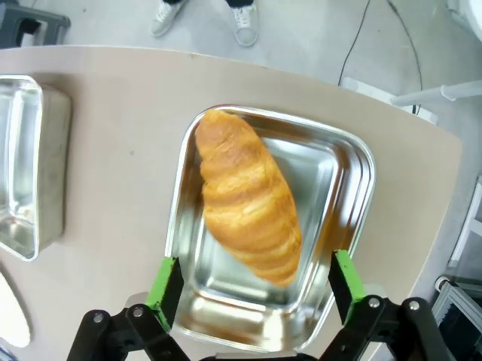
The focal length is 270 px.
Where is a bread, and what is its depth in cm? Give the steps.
Location: (250, 210)
Edges: (204, 207), (288, 189)
Apparent size = √((288 − 204)² + (207 − 189)²) = 86 px
Actual size ≈ 5.2 cm
Depth = focal length × actual size ÷ apparent size = 270 × 5.2 ÷ 86 = 16.3 cm
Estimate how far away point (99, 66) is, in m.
0.216
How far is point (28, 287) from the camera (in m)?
0.289
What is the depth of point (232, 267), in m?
0.240
